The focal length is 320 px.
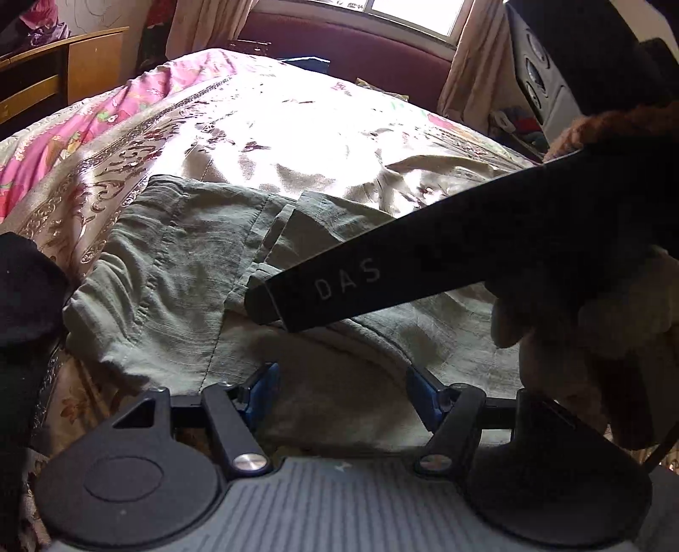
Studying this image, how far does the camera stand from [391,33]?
61.80 inches

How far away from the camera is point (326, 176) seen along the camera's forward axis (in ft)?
1.09

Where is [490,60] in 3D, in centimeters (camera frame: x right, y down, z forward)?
(100.5, -156.2, 149.2)

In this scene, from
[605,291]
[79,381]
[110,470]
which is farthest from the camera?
[79,381]

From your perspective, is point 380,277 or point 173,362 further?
point 173,362

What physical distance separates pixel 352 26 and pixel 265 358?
2.29 meters

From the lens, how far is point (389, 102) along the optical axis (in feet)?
2.89

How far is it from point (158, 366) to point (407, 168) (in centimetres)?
48.3

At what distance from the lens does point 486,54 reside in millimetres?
1459

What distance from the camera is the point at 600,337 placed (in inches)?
2.81

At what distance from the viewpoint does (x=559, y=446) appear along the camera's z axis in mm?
56

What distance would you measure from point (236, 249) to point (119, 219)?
0.09 metres

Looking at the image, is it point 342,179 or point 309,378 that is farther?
point 342,179

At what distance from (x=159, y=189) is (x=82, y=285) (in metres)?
0.10

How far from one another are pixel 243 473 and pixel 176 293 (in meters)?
0.14

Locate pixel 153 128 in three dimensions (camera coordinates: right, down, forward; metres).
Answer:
(-0.266, -0.236, 0.346)

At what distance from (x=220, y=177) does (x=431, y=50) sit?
2190mm

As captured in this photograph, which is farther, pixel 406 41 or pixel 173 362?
pixel 406 41

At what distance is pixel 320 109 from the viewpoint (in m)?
0.58

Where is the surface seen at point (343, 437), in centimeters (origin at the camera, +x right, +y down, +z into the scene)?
(0.2, 7.6, 15.6)

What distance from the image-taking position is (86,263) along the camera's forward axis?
175mm

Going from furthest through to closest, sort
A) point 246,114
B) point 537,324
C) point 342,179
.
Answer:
point 246,114 > point 342,179 > point 537,324

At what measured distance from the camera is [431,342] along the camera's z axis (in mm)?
220
